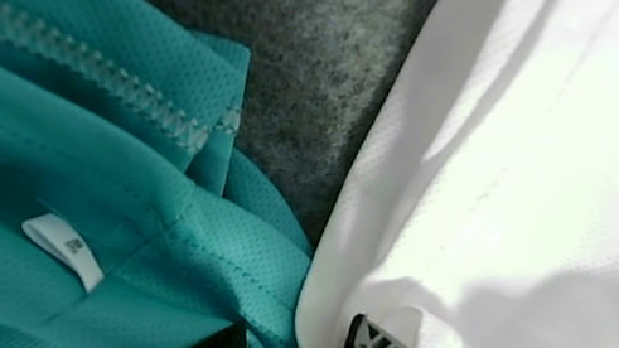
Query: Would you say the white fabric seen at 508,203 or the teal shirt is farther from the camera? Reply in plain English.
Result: The white fabric, by depth.
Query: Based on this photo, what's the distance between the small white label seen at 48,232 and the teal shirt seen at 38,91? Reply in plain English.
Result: They're about 1 inch apart.
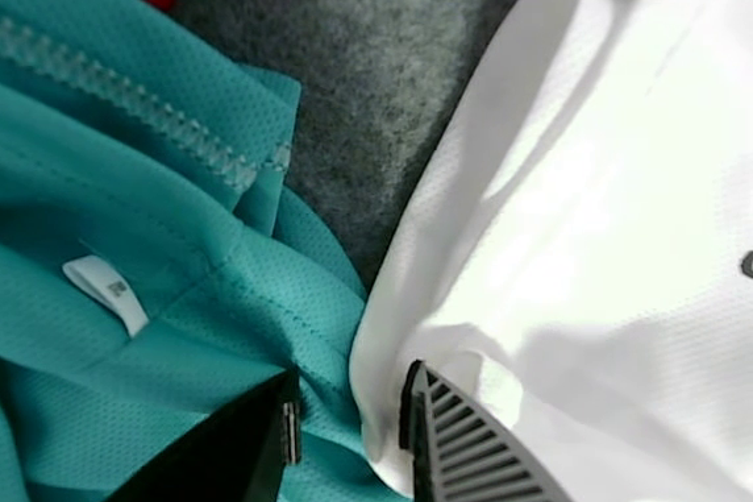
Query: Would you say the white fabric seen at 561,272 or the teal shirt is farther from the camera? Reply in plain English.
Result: The white fabric, by depth.
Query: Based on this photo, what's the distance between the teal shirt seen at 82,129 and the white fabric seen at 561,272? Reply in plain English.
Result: They're about 4 inches apart.
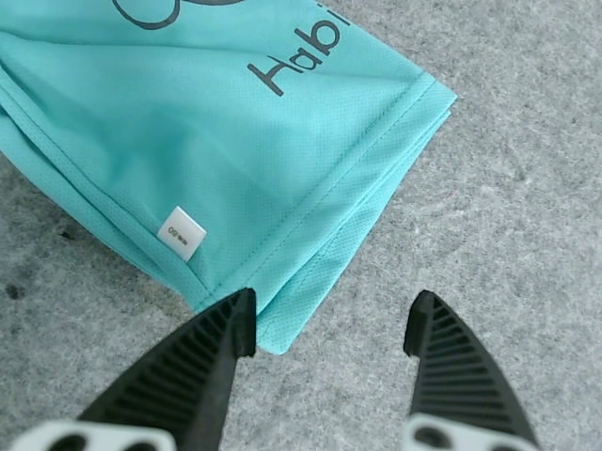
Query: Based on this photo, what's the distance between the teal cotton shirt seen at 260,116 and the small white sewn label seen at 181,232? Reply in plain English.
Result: They're about 2 inches apart.
